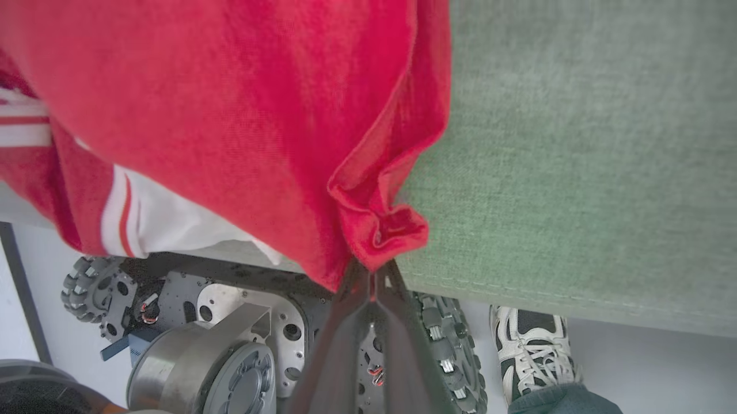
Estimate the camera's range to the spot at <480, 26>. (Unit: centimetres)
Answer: 8.6 cm
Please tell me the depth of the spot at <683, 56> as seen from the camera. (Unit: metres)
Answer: 0.076 m
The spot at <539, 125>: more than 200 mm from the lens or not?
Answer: no
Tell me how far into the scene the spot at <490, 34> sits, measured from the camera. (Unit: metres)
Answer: 0.086 m
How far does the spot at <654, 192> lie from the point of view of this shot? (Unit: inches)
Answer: 3.5 in
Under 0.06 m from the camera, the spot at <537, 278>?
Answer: no
